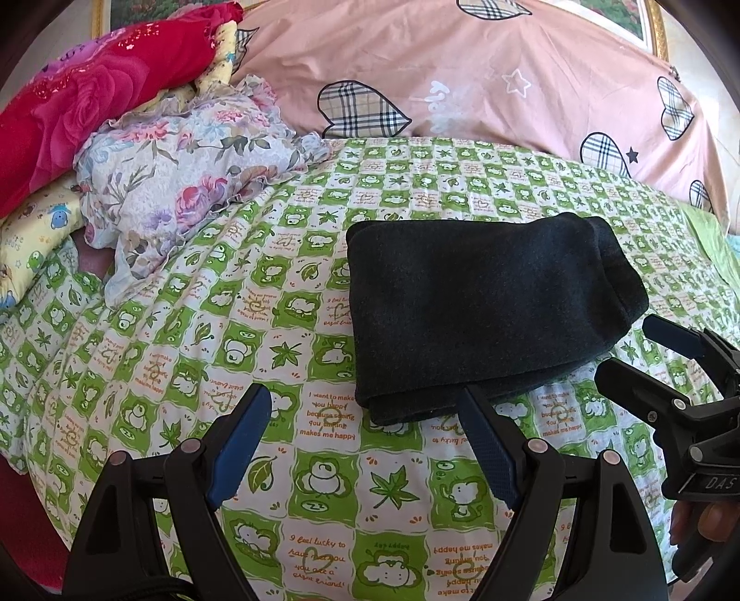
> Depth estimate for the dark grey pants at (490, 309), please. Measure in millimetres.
About 163 millimetres
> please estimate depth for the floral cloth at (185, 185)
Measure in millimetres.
About 307 millimetres
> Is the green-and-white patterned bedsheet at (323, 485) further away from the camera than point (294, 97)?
No
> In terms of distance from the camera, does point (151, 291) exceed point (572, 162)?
No
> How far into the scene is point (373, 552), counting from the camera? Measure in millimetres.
About 110 millimetres
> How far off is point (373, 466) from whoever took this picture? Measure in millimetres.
About 148 millimetres
